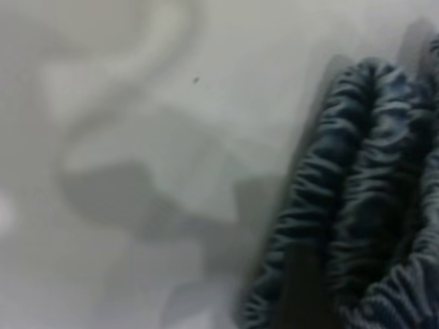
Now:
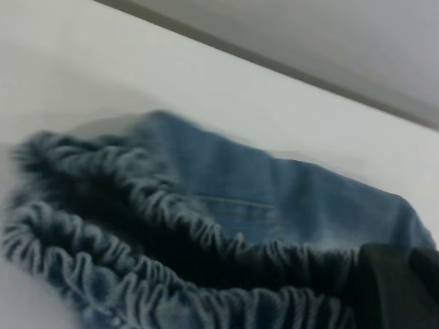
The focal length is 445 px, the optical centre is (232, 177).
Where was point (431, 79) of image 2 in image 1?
out of view
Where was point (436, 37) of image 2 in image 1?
out of view
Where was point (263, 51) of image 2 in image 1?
out of view
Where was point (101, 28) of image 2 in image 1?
out of view
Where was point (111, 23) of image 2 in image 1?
out of view
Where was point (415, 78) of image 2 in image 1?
out of view
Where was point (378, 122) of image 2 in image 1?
out of view
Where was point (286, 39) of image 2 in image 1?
out of view
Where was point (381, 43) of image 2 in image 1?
out of view
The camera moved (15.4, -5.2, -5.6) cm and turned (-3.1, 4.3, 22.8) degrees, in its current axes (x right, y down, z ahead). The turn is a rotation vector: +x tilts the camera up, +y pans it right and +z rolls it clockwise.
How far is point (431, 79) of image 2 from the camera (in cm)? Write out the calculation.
Same point in image 1: out of view, so can't triangulate
Depth ~ 54.8 cm
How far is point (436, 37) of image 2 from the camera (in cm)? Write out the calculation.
Same point in image 1: out of view, so can't triangulate
Depth ~ 45.5 cm
